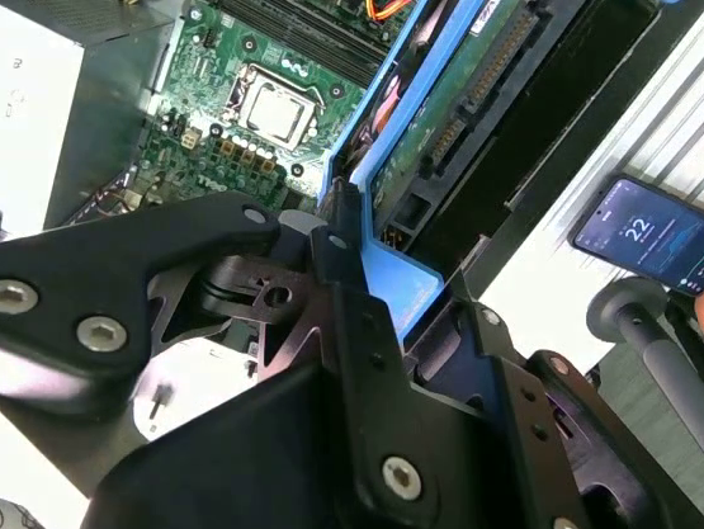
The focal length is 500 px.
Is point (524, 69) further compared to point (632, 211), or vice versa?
point (632, 211)

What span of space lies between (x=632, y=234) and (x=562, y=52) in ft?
1.34

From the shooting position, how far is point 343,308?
0.301 feet

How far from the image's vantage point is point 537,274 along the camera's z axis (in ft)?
1.66

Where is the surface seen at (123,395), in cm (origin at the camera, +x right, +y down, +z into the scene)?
(-3.1, 1.8, 6.9)

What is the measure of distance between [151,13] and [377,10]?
169 millimetres

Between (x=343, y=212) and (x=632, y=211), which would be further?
(x=632, y=211)

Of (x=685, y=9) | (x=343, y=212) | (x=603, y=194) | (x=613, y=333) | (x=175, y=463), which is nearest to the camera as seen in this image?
(x=175, y=463)

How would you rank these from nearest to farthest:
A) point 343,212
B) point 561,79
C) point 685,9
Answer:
1. point 561,79
2. point 343,212
3. point 685,9

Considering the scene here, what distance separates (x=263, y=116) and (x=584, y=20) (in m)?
0.32

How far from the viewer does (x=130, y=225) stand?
0.09 m

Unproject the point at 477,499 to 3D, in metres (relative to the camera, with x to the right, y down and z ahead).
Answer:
(0.019, 0.036, 0.076)

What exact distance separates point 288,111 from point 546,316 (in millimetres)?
337

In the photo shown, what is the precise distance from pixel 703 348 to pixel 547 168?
772 millimetres

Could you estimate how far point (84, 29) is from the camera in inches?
10.79

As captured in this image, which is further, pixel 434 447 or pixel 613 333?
pixel 613 333

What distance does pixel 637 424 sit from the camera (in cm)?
182.5

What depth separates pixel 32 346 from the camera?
63 millimetres

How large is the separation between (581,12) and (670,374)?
0.44 metres

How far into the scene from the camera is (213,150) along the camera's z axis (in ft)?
1.39

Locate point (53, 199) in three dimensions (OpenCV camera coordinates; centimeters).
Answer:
(-18.2, -3.9, 30.3)

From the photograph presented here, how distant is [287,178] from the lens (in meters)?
0.44

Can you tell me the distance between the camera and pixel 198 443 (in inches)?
2.52
